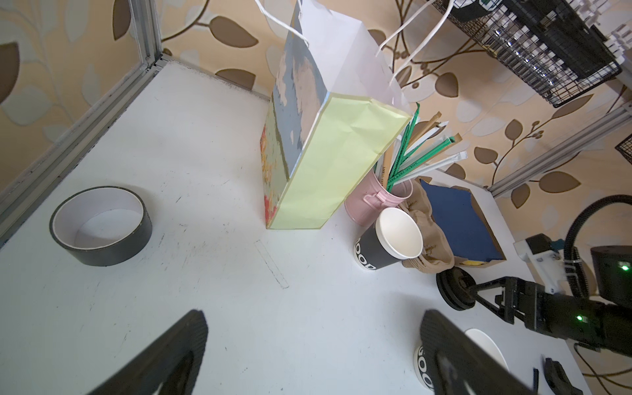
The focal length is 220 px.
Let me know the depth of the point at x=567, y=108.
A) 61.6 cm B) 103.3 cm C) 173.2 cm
A)
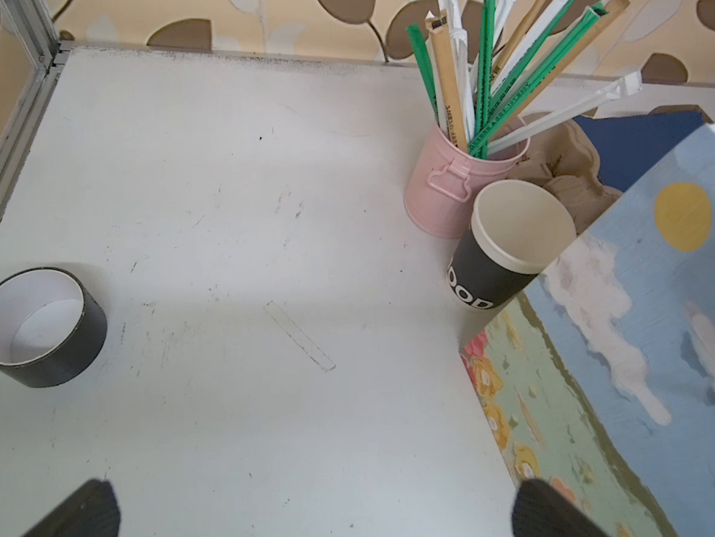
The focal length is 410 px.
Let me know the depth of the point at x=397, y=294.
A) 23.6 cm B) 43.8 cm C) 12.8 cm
B)
